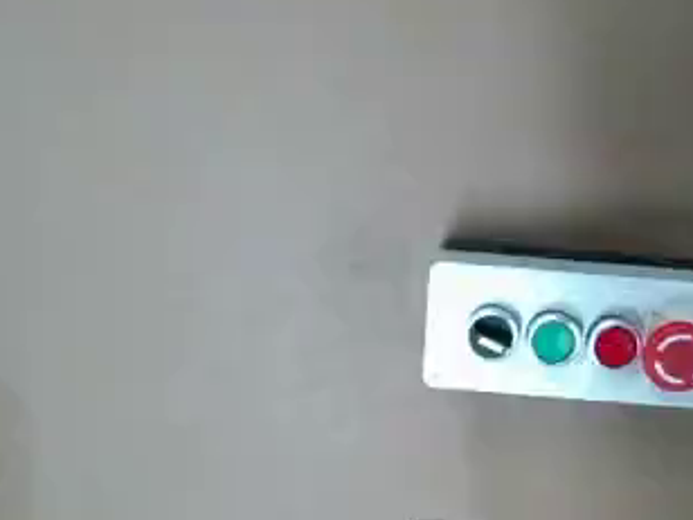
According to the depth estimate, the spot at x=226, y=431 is 57.7 cm from the camera.
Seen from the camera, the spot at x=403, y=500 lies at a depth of 56.7 cm.
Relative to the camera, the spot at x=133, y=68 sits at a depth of 54.0 cm.
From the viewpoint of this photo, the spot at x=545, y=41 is 49.7 cm away.
